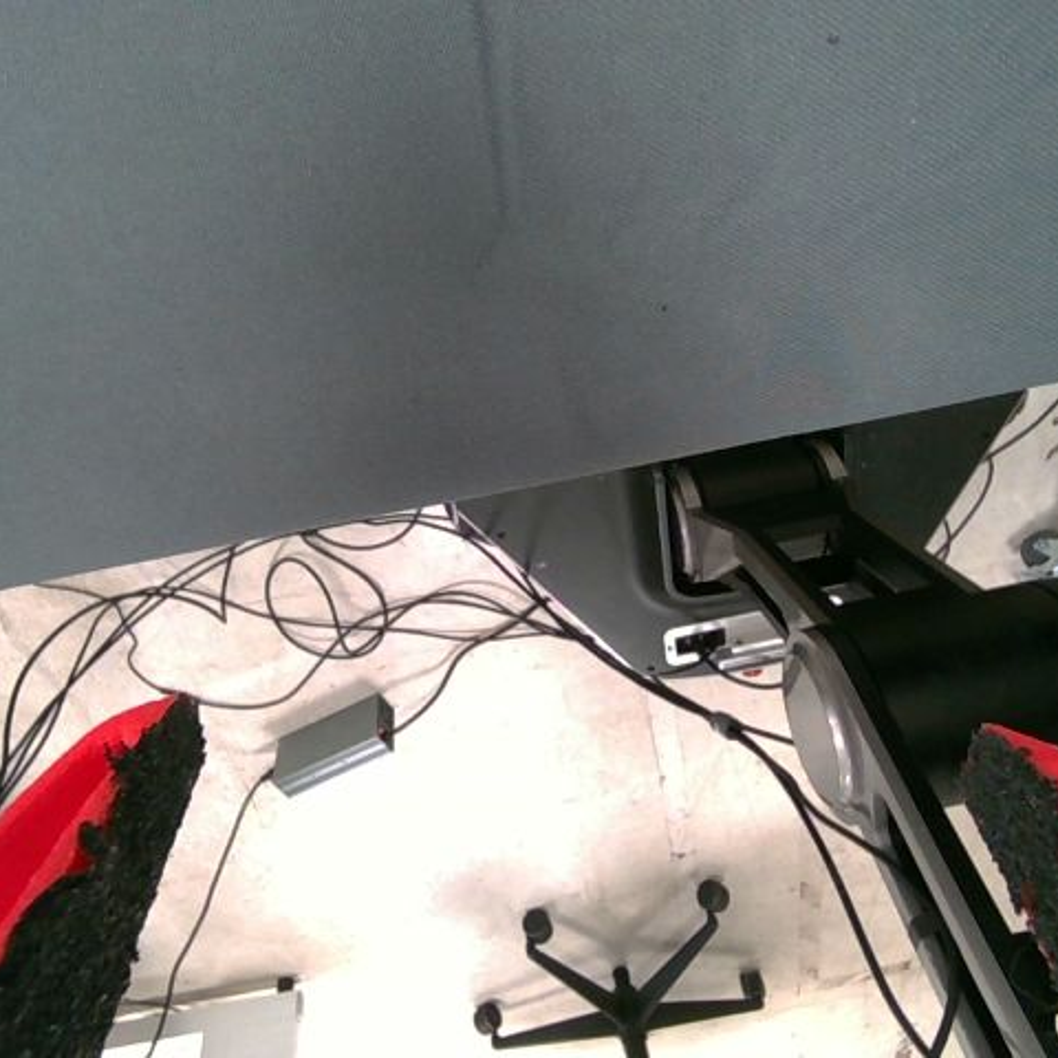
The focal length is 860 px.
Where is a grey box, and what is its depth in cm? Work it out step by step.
Position in the image: (351, 737)
Edge pixels: (274, 770), (391, 719)
Size in pixels = sqrt((391 - 274)^2 + (770 - 719)^2) = 128 px
Physical size: about 22.5 cm
Distance from the camera = focal length * physical size / size in pixels = 860 * 22.5 / 128 = 151.2 cm
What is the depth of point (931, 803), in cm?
43.2
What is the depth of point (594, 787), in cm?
160.4
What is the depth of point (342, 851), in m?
1.642
